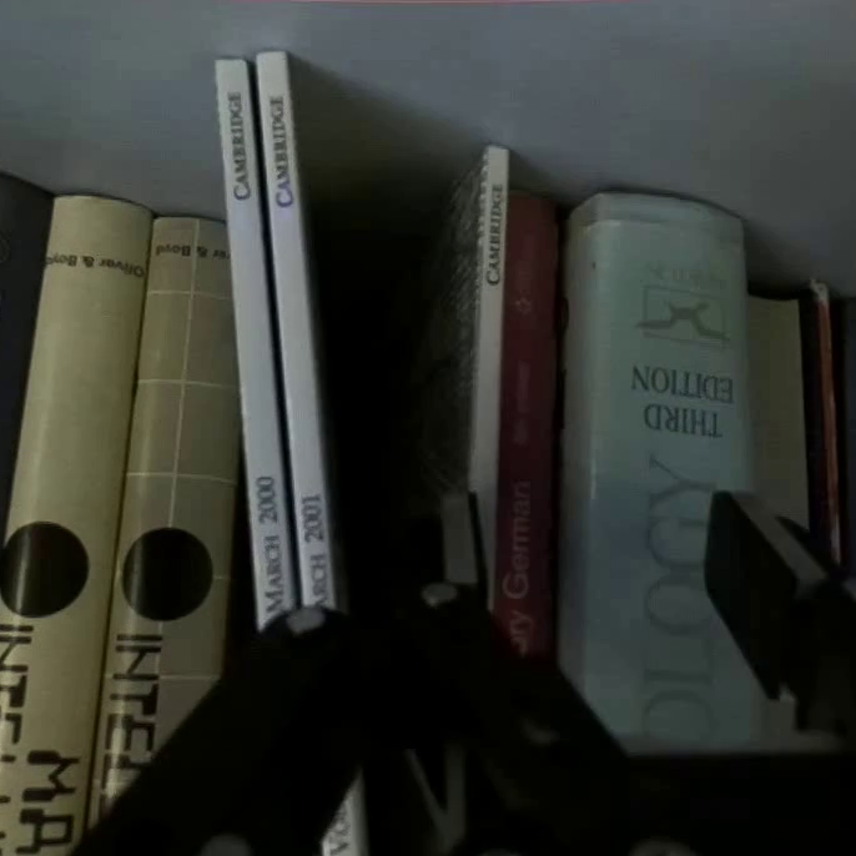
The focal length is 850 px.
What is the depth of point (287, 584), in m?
0.152
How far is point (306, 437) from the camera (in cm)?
15.4
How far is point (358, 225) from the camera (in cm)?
22.8
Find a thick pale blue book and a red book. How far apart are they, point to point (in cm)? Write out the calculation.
Thick pale blue book: at (658, 335), depth ~ 18.7 cm
Red book: at (525, 497), depth ~ 18.9 cm
Offset in the image plane ~ 4.6 cm
Depth offset = 18.9 - 18.7 = 0.2 cm
Total distance = sqrt(offset in the image plane**2 + depth offset**2) = sqrt(4.6**2 + 0.2**2) = 4.6 cm
